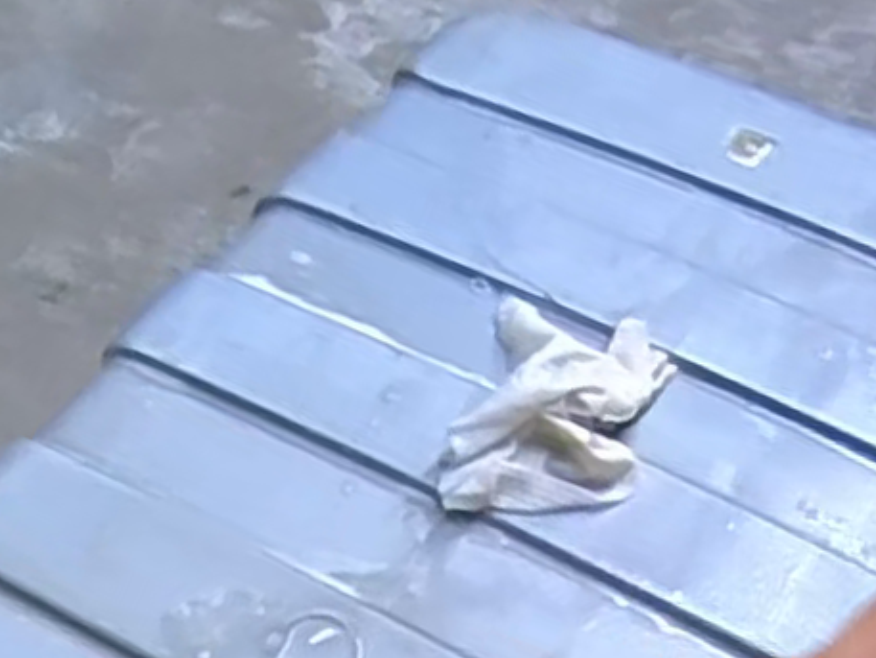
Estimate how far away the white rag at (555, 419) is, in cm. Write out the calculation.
Endpoints: (531, 305), (449, 513)
True span ≈ 9.9 cm
Span in pixels = √((531 − 449)² + (513 − 305)²) = 224 px
Focal length ≈ 1310 px
Depth = focal length × true span ÷ span in pixels = 1310 × 9.9 ÷ 224 = 57.9 cm
